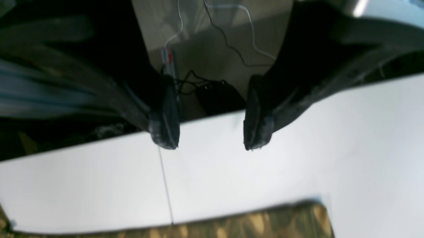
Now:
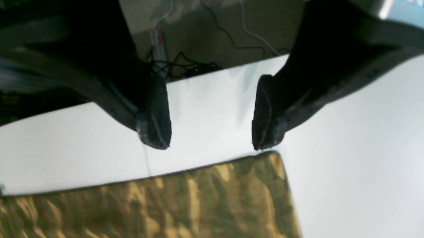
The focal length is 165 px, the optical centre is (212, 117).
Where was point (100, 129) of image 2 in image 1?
[121, 166]
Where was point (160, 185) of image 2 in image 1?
[185, 234]
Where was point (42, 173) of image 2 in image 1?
[56, 212]
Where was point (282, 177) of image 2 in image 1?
[328, 234]
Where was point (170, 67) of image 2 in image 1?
[180, 84]
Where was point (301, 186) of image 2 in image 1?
out of view
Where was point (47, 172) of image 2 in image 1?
[62, 211]
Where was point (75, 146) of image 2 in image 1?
[93, 185]
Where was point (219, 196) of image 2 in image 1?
out of view
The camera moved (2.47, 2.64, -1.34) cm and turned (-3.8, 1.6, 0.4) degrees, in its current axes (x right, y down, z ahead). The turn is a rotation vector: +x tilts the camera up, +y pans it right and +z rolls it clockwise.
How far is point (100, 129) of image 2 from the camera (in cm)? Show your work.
In image 1: (121, 166)
Lens distortion: too large to triangulate
Depth ≈ 19.6 cm
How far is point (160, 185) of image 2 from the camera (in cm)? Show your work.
In image 1: (185, 234)
Lens distortion: too large to triangulate
Depth ≈ 19.0 cm
